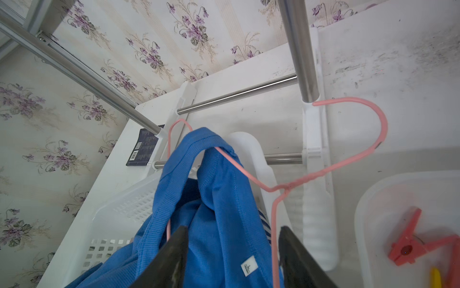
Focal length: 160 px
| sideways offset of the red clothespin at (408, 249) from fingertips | right: 6.6 inches |
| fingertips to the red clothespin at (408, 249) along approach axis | 1.3 inches |
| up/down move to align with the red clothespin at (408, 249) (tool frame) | down: 2.6 inches |
